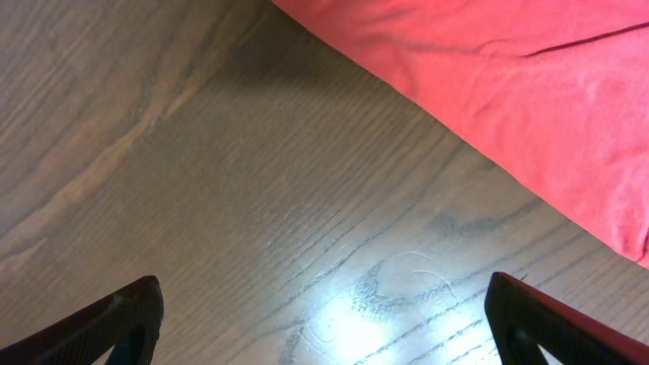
Taken left-right from the claw, the fabric @ (523,70) is located 0.13m to the right.
Aligning the fingers with the fabric @ (523,70), as seen in the wrist camera, takes a vertical move of 0.05m up.
